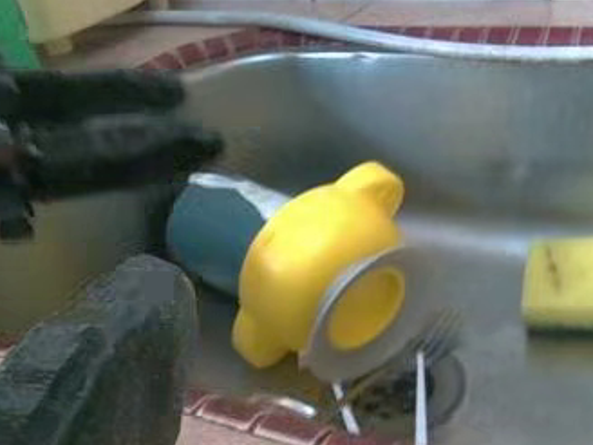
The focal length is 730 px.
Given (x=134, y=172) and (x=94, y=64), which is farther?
(x=94, y=64)

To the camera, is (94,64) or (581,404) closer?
(581,404)

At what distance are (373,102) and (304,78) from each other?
0.054 m

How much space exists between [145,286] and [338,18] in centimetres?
47.4

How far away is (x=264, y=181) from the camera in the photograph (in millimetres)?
551

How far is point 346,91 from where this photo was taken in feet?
1.678

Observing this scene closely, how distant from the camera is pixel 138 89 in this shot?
0.289m

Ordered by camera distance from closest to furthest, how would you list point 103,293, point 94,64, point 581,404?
point 103,293 → point 581,404 → point 94,64

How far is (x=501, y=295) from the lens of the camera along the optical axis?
0.472 m

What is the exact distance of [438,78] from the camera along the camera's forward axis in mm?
469

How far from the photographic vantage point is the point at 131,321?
0.082m

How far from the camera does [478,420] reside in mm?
394

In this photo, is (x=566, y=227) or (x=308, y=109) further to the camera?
(x=308, y=109)

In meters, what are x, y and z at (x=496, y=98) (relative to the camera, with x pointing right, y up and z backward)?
(0.126, 0.078, -0.454)

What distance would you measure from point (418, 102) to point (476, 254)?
11.3cm

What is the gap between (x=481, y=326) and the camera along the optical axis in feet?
1.496

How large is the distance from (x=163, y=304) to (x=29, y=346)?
18 millimetres

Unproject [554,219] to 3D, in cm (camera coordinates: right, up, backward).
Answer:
(17.3, 0.2, -47.5)

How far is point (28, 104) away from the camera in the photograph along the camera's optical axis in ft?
0.848

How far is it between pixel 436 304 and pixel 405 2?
227mm

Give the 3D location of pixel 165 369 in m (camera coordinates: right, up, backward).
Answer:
(-0.016, -0.018, -0.089)

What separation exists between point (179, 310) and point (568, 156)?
40.3 centimetres

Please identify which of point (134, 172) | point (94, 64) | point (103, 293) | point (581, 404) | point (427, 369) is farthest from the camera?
point (94, 64)
